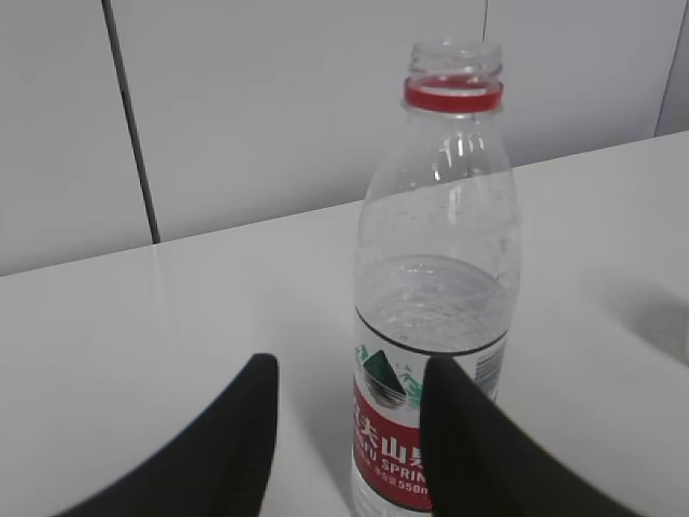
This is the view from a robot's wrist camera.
> How far left or right should I steer the arm to line up with the bottle at column 436, row 264, in millimetres? Reply in plain English.
Looks like 29 mm to the right.
> Measured only along the gripper's pointing direction, how far away from the fingertips is the bottle at column 436, row 264, in millimetres? Reply in plain English.
64 mm from the fingertips.
> In the wrist camera's image, what's the vertical gap between the bottle at column 436, row 264 and the gripper's pointing direction, in millimetres? Reply in plain English.
Go 1 mm up.
